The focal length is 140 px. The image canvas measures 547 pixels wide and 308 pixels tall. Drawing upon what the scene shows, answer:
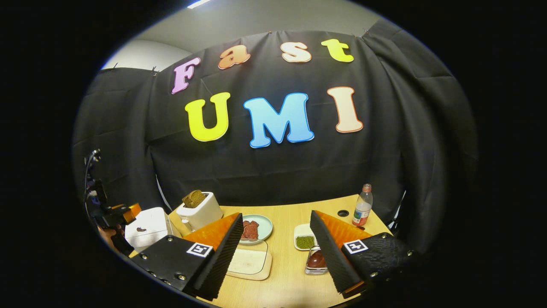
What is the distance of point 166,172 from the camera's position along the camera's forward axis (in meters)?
0.760

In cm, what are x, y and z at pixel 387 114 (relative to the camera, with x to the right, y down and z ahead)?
(66.3, -28.3, 56.0)

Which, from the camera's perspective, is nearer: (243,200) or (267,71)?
(267,71)

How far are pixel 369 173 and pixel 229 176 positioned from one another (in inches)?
32.09

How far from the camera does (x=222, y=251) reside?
69mm

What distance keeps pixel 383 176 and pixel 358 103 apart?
1.667 ft

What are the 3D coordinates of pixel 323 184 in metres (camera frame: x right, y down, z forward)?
(0.275, 0.174, 0.721)

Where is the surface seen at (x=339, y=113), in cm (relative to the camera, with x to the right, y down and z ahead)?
(35.1, -26.4, 64.5)

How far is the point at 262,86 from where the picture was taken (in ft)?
2.131

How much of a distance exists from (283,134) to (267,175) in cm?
25.6

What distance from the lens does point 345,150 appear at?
0.676m

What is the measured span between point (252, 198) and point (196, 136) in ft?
1.745

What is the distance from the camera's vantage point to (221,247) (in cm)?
7.1

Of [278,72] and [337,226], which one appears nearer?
[337,226]

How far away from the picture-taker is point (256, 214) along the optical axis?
22.67 inches

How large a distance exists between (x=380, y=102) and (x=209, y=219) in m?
1.129

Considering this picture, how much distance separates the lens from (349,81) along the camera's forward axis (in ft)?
1.974

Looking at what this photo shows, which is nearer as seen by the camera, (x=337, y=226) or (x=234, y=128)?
(x=337, y=226)

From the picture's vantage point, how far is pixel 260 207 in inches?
26.92

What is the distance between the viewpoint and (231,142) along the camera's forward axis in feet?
2.337

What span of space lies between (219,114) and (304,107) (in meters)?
0.458
